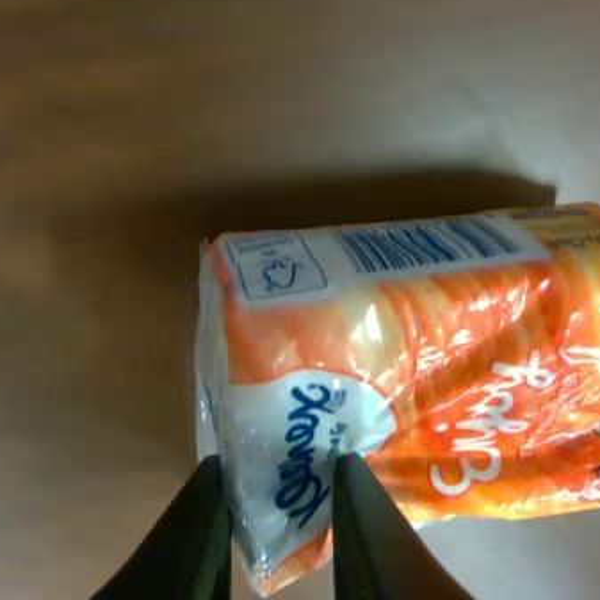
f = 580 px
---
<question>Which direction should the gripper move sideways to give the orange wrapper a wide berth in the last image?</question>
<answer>left</answer>
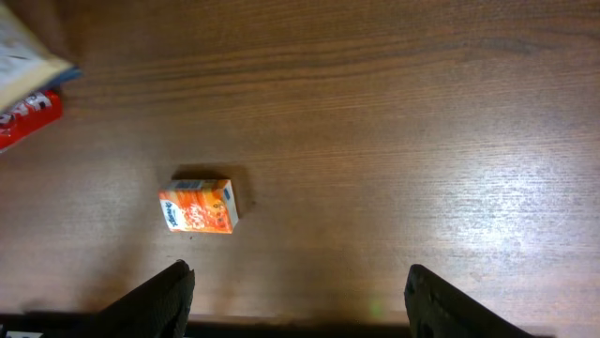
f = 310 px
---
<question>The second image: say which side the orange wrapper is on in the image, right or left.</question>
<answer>left</answer>
